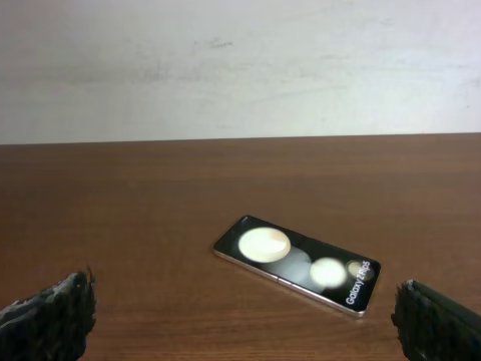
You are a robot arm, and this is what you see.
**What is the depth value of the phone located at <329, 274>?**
about 31.8 centimeters

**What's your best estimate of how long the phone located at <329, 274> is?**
about 16.7 centimeters

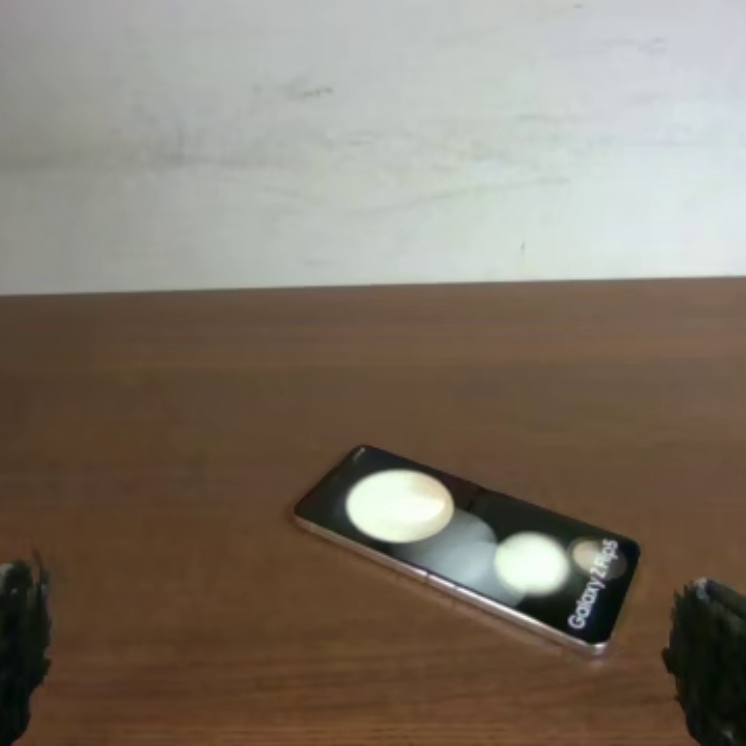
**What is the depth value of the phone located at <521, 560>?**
about 32.2 centimeters

